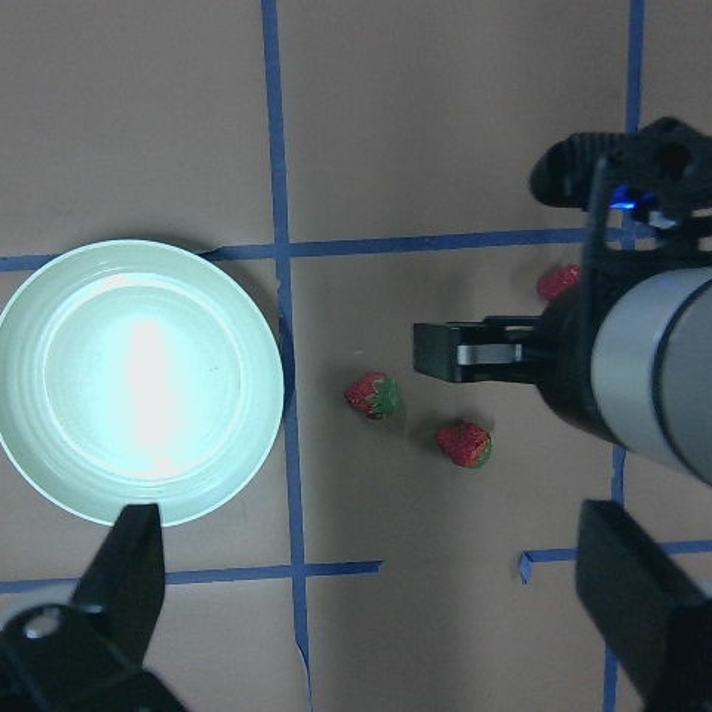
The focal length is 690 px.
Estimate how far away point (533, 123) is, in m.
0.461
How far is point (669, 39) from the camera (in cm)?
45.3
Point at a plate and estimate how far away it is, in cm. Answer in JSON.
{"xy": [134, 384], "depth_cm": 48.1}
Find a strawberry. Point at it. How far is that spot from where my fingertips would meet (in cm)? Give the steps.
Where the fingertips would meet: pixel (368, 521), depth ≈ 15.9 cm
Strawberry: pixel (466, 444), depth ≈ 47.6 cm
Forward = object depth − fingertip depth = 47.6 − 15.9 = 31.7 cm
Right of the fingertips ≈ 9.0 cm
Down from the fingertips ≈ 2.4 cm
Distance = √(forward² + right² + down²) = √(31.7² + 9.0² + 2.4²) = 33.0 cm
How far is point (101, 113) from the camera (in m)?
0.451
